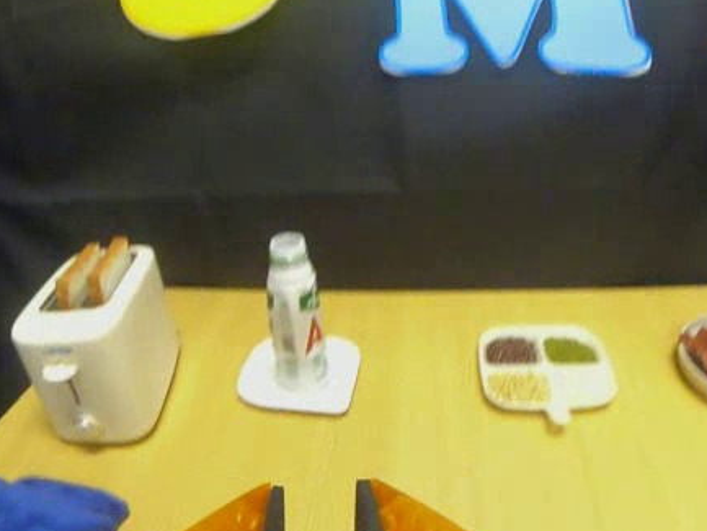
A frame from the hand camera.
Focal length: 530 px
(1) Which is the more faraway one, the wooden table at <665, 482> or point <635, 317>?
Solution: point <635, 317>
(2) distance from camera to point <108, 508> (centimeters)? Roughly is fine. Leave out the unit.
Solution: 39
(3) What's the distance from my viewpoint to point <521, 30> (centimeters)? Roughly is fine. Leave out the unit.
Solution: 63
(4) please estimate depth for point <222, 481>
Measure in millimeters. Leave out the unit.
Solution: 472
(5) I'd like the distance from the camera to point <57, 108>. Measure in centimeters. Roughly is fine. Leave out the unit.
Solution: 73
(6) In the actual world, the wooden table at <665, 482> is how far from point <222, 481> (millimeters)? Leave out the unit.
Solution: 447
